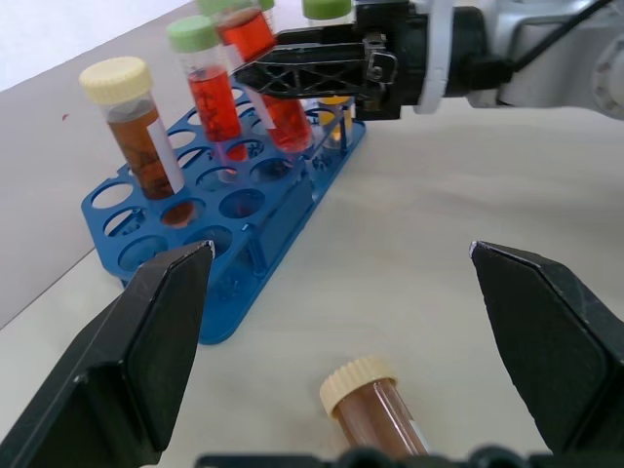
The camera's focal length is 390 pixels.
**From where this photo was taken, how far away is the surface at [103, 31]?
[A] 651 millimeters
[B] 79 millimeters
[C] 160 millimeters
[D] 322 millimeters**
[A]

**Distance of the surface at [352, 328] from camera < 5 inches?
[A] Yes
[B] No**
[B]

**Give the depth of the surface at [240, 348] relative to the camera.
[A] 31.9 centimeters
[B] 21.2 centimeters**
[B]

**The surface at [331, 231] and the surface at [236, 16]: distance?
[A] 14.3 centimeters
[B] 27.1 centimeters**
[A]

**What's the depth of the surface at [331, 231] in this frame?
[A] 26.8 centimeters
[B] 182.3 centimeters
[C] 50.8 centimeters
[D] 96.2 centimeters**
[A]

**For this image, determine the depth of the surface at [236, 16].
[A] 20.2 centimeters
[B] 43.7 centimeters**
[A]

